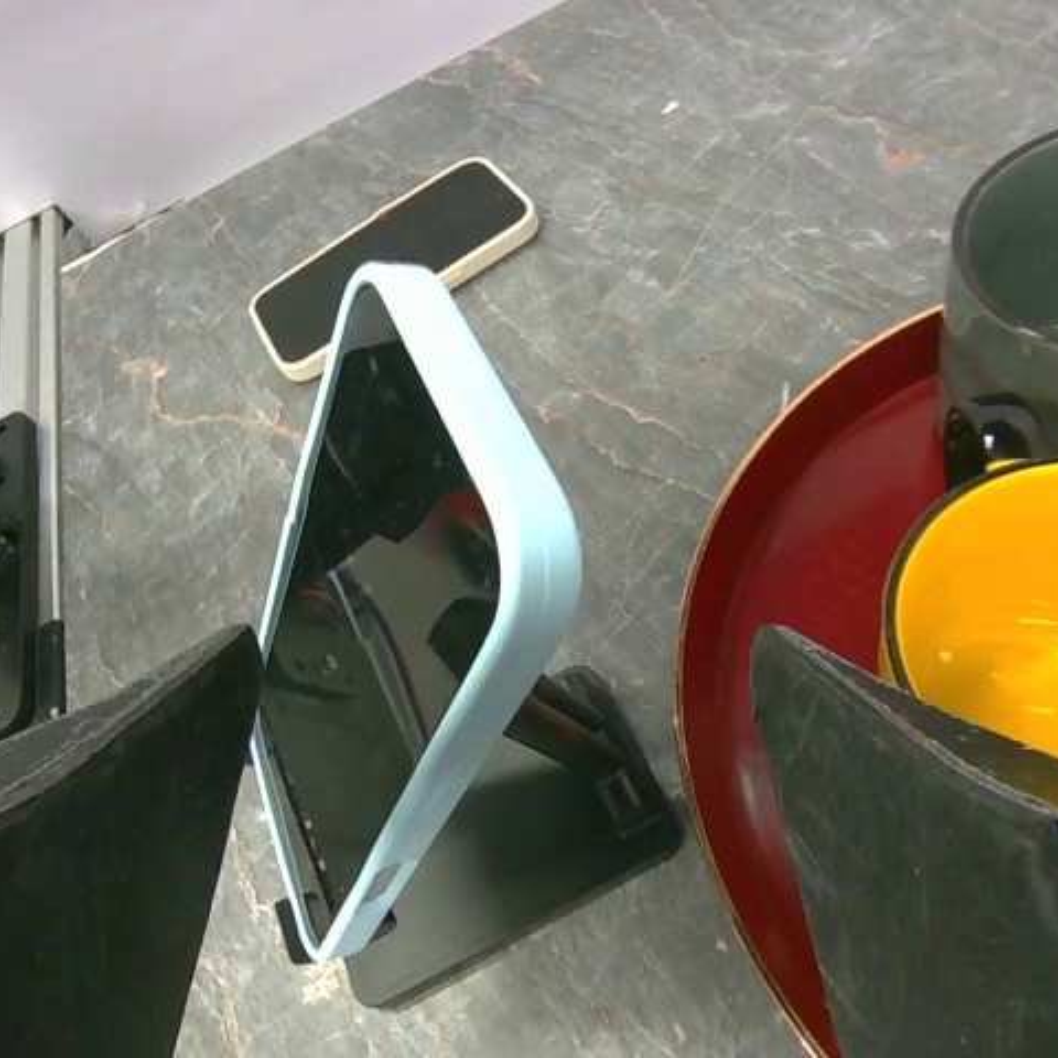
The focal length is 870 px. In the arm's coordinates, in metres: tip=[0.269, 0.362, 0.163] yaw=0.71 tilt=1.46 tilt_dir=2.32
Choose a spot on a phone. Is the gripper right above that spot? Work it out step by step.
Phone: at (424, 583)
Spot straight below the gripper: (505, 651)
Error right in the picture ~ -0.007 m
Error up in the picture ~ 0.002 m
Picture right, in the arm's axes = (cos(yaw), sin(yaw)) = (cos(0.71), sin(0.71)) = (0.758, 0.652)
Picture up, in the arm's axes = (-sin(yaw), cos(yaw)) = (-0.652, 0.758)
Move = error right * picture right + error up * picture up = -0.007 * (0.758, 0.652) + 0.002 * (-0.652, 0.758) = (-0.007, -0.003) m
New position = tip + move = (0.269, 0.362) + (-0.007, -0.003) = (0.262, 0.359) m
Distance to move = sqrt((-0.007)**2 + (-0.003)**2) = 0.008 m
Lined up (within 0.02 m)? 0.008 < 0.02, so yes
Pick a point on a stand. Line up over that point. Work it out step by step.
Stand: at (567, 816)
Spot straight below the gripper: (505, 651)
Error right in the picture ~ -0.022 m (measured in the arm's xy plane; from this camera angle, the point appears right of the landing spot)
Error up in the picture ~ 0.011 m (measured in the arm's xy plane; from this camera angle, the point appears below the landing spot)
Picture right, in the arm's axes = (cos(yaw), sin(yaw)) = (cos(0.71), sin(0.71)) = (0.758, 0.652)
Picture up, in the arm's axes = (-sin(yaw), cos(yaw)) = (-0.652, 0.758)
Move = error right * picture right + error up * picture up = -0.022 * (0.758, 0.652) + 0.011 * (-0.652, 0.758) = (-0.024, -0.006) m
New position = tip + move = (0.269, 0.362) + (-0.024, -0.006) = (0.245, 0.356) m
Distance to move = sqrt((-0.024)**2 + (-0.006)**2) = 0.025 m
Lined up already (within 0.02 m)? 0.025 >= 0.02, so no
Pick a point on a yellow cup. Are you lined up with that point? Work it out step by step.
Yellow cup: at (1056, 596)
Spot straight below the gripper: (505, 651)
Error right in the picture ~ 0.122 m
Error up in the picture ~ 0.045 m
Picture right, in the arm's axes = (cos(yaw), sin(yaw)) = (cos(0.71), sin(0.71)) = (0.758, 0.652)
Picture up, in the arm's axes = (-sin(yaw), cos(yaw)) = (-0.652, 0.758)
Move = error right * picture right + error up * picture up = 0.122 * (0.758, 0.652) + 0.045 * (-0.652, 0.758) = (0.063, 0.114) m
New position = tip + move = (0.269, 0.362) + (0.063, 0.114) = (0.332, 0.476) m
Distance to move = sqrt(0.063**2 + 0.114**2) = 0.130 m
Lined up (within 0.02 m)? 0.130 >= 0.02, so no
